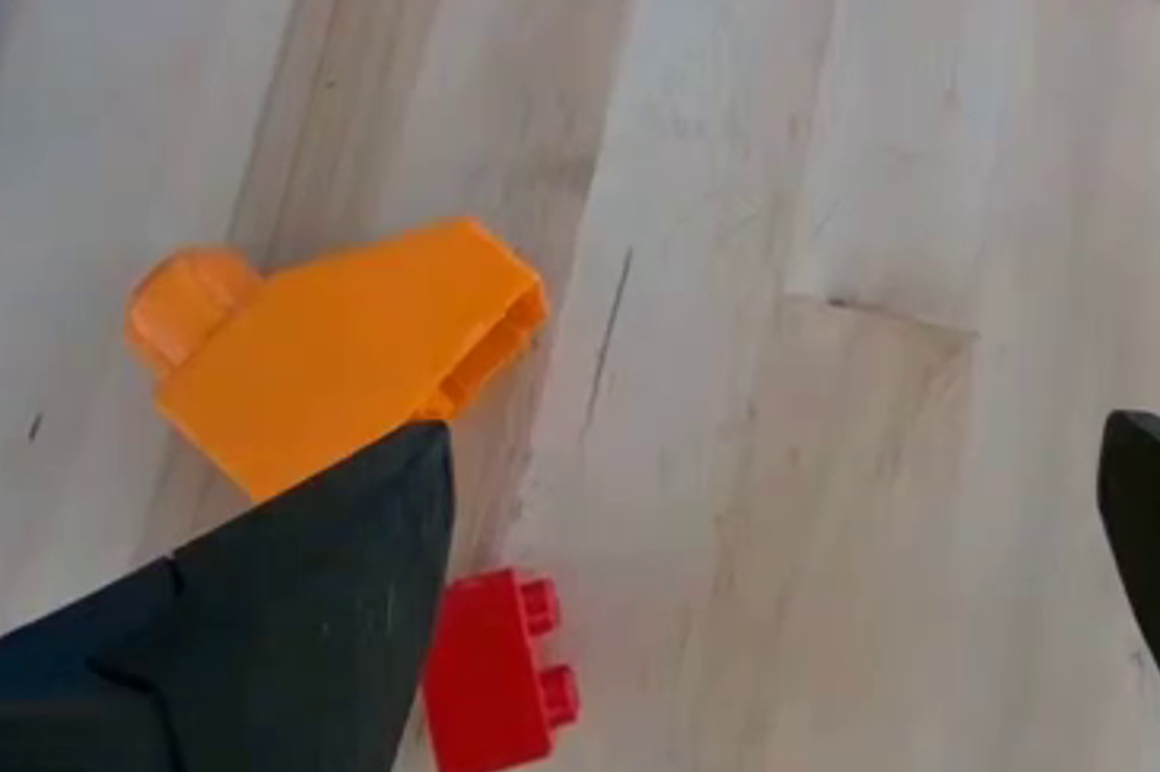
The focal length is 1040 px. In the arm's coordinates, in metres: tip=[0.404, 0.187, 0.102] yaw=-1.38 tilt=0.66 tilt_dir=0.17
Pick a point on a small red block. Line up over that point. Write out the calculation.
Small red block: at (491, 671)
Spot straight below the gripper: (749, 547)
Gap right in the picture ~ -0.046 m
Gap up in the picture ~ -0.023 m
Picture right, in the arm's axes = (cos(yaw), sin(yaw)) = (cos(-1.38), sin(-1.38)) = (0.190, -0.982)
Picture up, in the arm's axes = (-sin(yaw), cos(yaw)) = (0.982, 0.190)
Move = gap right * picture right + gap up * picture up = -0.046 * (0.190, -0.982) + (-0.023) * (0.982, 0.190) = (-0.031, 0.041) m
Goal = tip + move = (0.404, 0.187) + (-0.031, 0.041) = (0.373, 0.228) m
Length of the move = sqrt((-0.031)**2 + 0.041**2) = 0.051 m
Lined up to begin with (within 0.02 m)? 0.051 >= 0.02, so no
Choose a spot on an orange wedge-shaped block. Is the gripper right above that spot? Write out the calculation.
Orange wedge-shaped block: at (344, 347)
Spot straight below the gripper: (749, 547)
Gap right in the picture ~ -0.075 m
Gap up in the picture ~ 0.033 m
Picture right, in the arm's axes = (cos(yaw), sin(yaw)) = (cos(-1.38), sin(-1.38)) = (0.190, -0.982)
Picture up, in the arm's axes = (-sin(yaw), cos(yaw)) = (0.982, 0.190)
Move = gap right * picture right + gap up * picture up = -0.075 * (0.190, -0.982) + 0.033 * (0.982, 0.190) = (0.018, 0.080) m
Goal = tip + move = (0.404, 0.187) + (0.018, 0.080) = (0.422, 0.267) m
Length of the move = sqrt(0.018**2 + 0.080**2) = 0.082 m
Lined up (within 0.02 m)? 0.082 >= 0.02, so no
